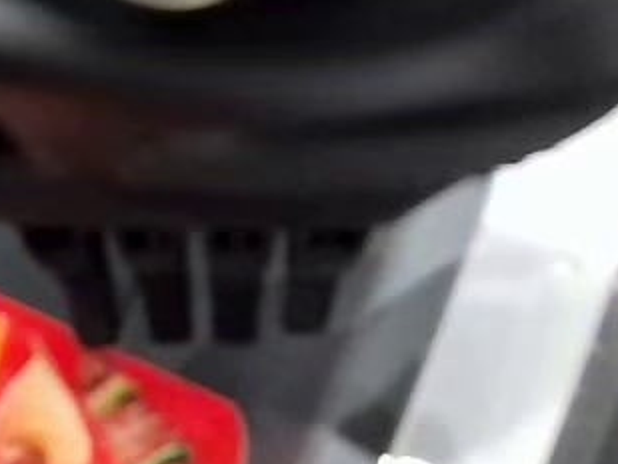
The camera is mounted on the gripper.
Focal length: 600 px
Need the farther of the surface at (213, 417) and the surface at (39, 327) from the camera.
The surface at (213, 417)

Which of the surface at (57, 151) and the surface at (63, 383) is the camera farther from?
The surface at (63, 383)

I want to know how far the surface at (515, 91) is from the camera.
0.059 m

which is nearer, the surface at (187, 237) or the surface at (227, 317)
The surface at (187, 237)

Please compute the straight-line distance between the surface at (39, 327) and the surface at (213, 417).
0.070 m

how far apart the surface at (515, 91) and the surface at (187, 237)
0.056 m

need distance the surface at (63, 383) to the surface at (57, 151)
0.142 m

